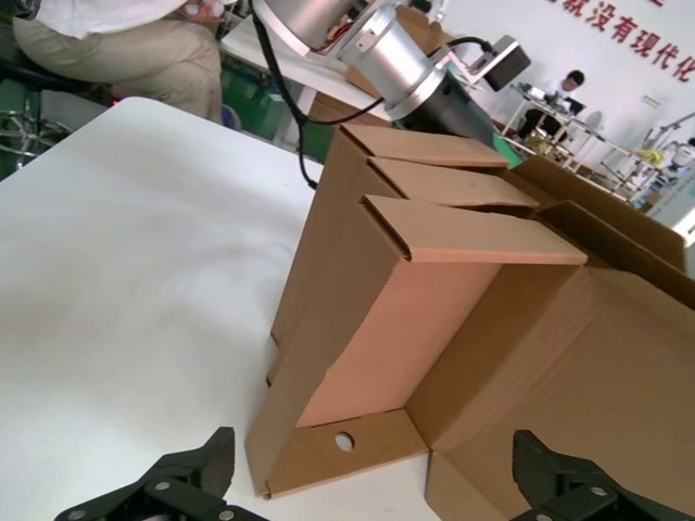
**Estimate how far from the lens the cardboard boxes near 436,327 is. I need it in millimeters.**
around 381 mm

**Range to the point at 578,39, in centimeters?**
around 456.1 cm

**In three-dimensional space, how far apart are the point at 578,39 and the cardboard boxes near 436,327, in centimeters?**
around 542.2 cm

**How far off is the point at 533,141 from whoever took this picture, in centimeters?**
around 474.7 cm

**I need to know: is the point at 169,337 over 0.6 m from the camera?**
no

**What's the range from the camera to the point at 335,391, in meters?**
around 0.372 m

